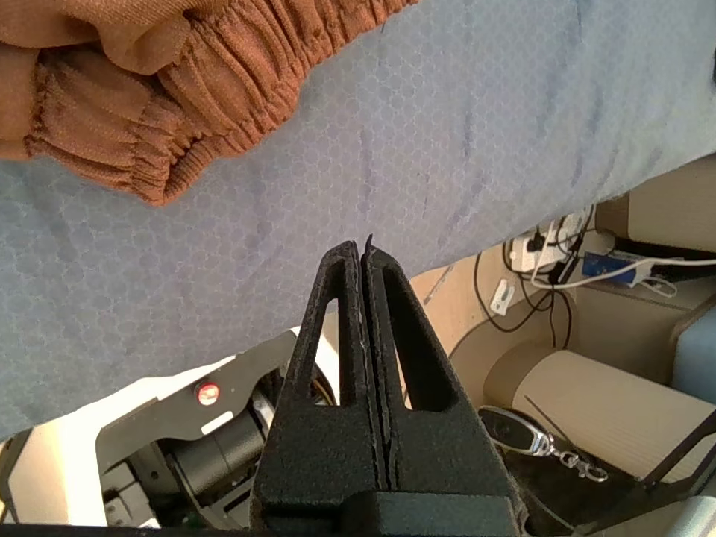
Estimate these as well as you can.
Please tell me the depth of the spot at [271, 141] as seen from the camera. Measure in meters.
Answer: 0.191
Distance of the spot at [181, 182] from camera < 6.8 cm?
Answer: no
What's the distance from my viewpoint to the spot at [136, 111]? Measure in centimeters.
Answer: 12.1
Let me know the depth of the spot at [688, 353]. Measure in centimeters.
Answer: 117.4
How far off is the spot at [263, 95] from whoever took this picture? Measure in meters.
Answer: 0.136
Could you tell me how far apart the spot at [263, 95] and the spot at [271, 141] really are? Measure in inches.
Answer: 2.2
